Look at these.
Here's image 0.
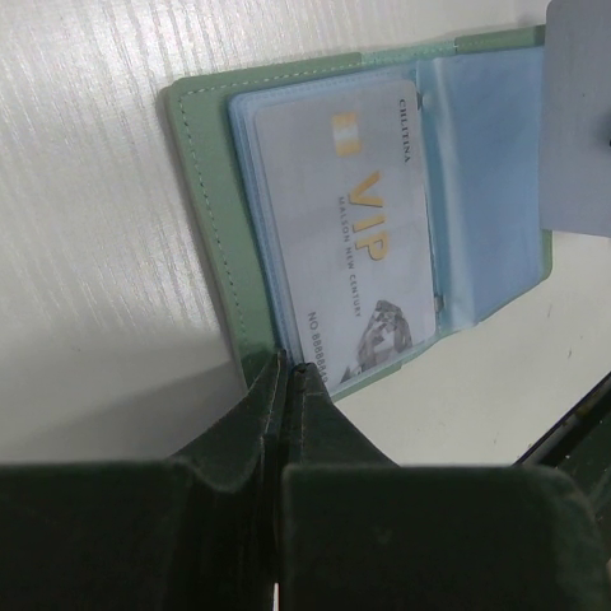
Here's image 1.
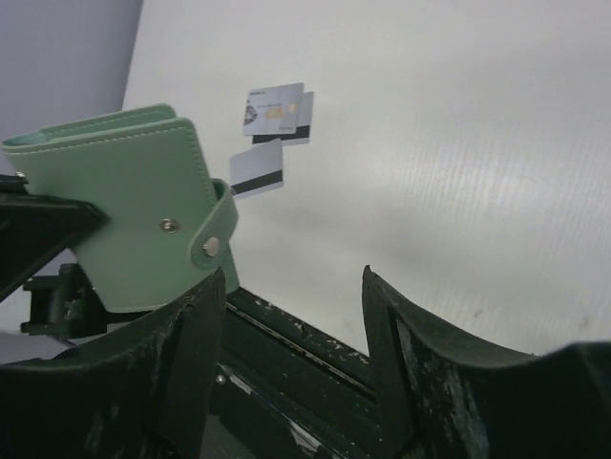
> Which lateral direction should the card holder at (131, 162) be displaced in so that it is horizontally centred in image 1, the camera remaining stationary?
Right.
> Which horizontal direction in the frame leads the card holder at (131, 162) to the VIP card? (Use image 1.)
Right.
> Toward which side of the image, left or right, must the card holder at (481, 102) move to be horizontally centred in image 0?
Left.
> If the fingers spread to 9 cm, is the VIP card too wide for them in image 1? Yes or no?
No.
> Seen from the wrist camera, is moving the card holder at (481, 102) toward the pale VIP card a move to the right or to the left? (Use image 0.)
Left.
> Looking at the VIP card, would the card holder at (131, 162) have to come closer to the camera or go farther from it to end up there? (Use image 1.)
Farther.
